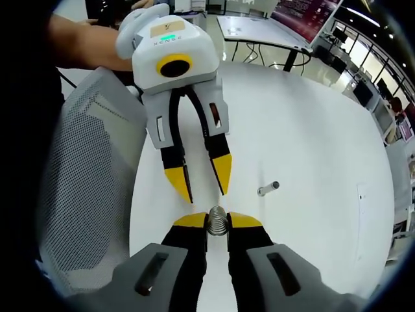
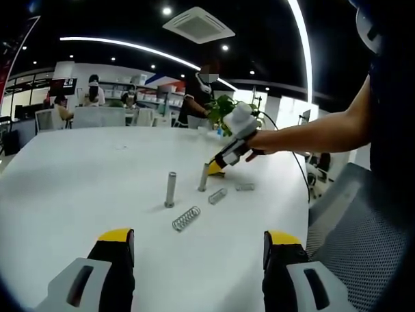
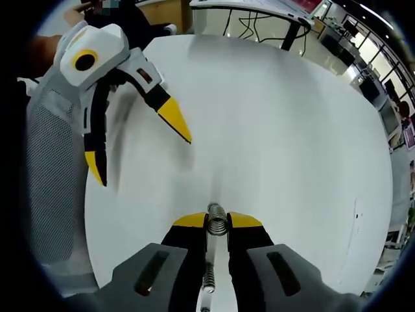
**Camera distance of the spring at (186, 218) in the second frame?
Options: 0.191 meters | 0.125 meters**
0.191 meters

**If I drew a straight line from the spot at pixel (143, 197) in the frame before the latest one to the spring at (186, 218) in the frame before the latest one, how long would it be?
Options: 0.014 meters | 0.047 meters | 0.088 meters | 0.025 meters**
0.088 meters

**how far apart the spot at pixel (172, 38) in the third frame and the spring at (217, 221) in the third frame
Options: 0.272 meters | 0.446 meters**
0.446 meters

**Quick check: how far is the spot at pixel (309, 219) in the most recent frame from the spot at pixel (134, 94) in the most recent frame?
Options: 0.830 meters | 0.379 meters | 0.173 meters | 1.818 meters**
0.379 meters

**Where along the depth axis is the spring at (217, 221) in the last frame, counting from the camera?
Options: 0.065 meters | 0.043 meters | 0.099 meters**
0.099 meters

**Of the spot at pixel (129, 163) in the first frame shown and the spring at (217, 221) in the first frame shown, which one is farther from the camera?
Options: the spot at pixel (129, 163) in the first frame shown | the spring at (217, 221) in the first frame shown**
the spot at pixel (129, 163) in the first frame shown

